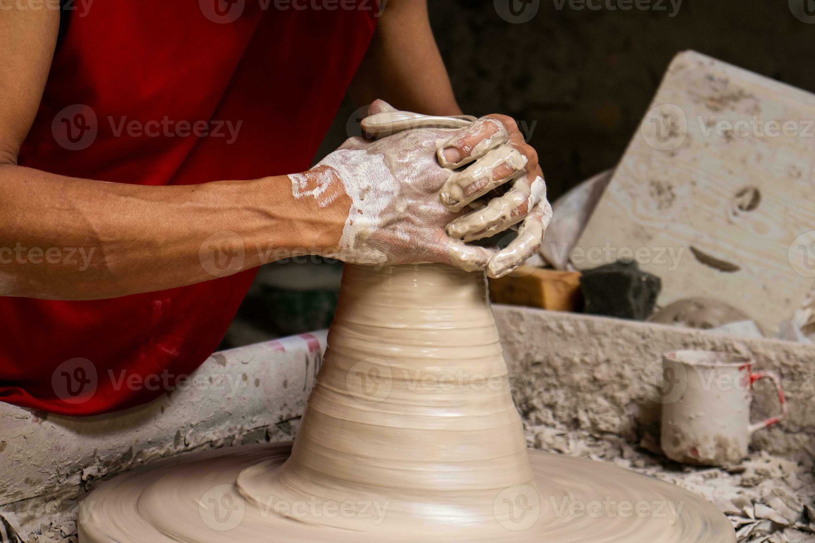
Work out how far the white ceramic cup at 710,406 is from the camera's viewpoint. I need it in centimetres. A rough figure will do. 91
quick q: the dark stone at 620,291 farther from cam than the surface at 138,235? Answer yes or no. Yes
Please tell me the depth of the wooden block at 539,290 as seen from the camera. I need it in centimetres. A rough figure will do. 105
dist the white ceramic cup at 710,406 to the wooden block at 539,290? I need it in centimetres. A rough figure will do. 21
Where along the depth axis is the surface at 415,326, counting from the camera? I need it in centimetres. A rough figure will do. 70
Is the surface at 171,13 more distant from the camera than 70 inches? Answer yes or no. No
